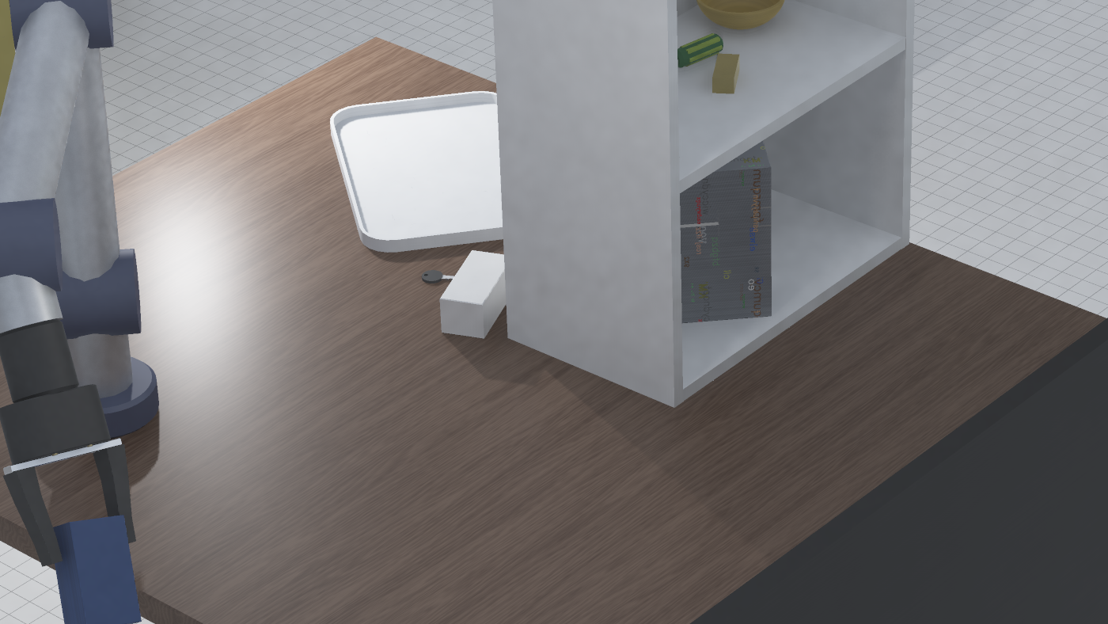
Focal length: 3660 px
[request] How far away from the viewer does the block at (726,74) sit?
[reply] 3.50 m
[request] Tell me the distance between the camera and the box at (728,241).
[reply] 3.53 m
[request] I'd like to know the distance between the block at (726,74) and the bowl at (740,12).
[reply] 0.16 m
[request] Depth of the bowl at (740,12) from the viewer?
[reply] 3.64 m
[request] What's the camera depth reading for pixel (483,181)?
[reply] 3.85 m
